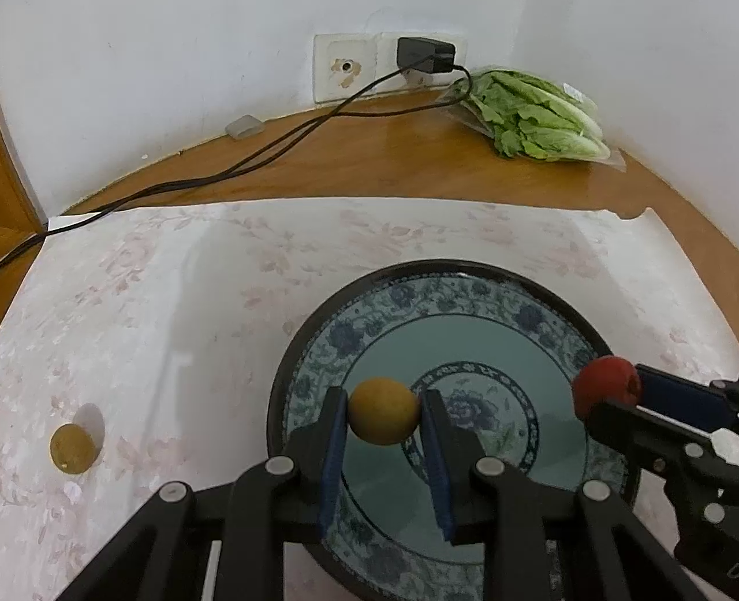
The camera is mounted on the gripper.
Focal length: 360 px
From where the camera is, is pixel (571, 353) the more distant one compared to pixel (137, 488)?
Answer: Yep.
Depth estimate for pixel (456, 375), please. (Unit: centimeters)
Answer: 16.2 cm.
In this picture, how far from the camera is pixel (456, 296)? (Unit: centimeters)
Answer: 18.7 cm.
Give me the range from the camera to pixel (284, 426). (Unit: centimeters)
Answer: 12.9 cm.
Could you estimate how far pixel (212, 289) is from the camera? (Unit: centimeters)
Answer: 19.2 cm.
